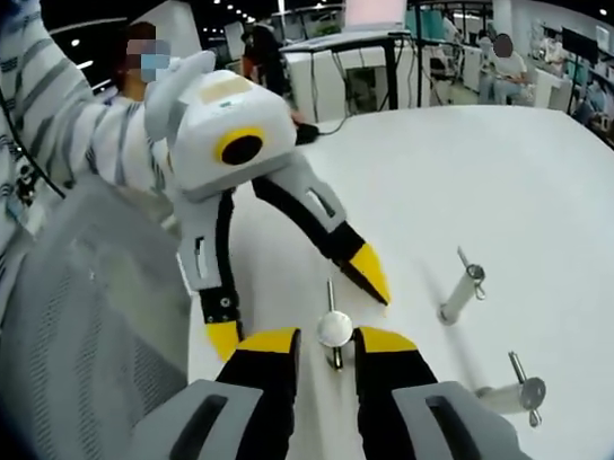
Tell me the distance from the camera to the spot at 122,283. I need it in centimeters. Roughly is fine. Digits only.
17

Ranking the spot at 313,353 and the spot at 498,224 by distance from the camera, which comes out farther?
spot at 498,224

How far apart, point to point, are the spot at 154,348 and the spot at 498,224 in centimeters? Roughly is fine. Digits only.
37

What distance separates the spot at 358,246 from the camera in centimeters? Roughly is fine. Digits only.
16

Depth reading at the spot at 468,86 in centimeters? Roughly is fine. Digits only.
200

